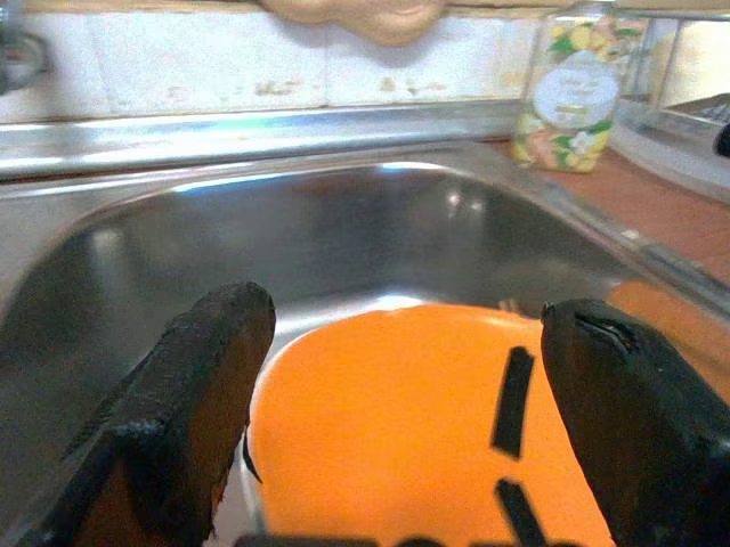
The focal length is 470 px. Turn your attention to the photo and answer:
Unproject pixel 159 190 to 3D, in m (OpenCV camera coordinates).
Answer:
(-0.152, -0.061, 0.334)

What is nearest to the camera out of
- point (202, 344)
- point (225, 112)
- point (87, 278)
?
point (202, 344)

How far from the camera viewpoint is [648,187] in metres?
0.385

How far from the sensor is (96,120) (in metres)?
0.372

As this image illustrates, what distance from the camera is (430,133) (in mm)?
433

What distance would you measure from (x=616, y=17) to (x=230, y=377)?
15.71 inches

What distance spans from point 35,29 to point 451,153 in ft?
1.092

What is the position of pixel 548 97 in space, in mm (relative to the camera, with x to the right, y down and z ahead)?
(146, -144, 373)

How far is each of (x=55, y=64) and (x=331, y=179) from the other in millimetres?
225

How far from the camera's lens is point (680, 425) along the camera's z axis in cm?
6.1

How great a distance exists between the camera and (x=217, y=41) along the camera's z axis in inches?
14.77

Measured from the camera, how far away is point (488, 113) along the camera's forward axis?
46.3 centimetres

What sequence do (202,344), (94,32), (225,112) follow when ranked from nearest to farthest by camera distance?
(202,344)
(94,32)
(225,112)

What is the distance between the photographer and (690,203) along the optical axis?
362 mm

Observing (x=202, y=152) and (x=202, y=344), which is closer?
(x=202, y=344)

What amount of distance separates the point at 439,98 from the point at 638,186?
203 millimetres

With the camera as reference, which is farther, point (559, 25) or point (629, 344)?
point (559, 25)

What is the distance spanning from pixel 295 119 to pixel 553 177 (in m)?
0.231

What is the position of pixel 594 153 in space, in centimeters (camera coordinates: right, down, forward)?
(19.4, -10.4, 39.4)

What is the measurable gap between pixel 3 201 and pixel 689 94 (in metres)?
0.580

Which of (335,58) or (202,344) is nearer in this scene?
(202,344)

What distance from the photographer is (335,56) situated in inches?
16.21

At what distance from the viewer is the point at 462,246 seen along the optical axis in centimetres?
39.3
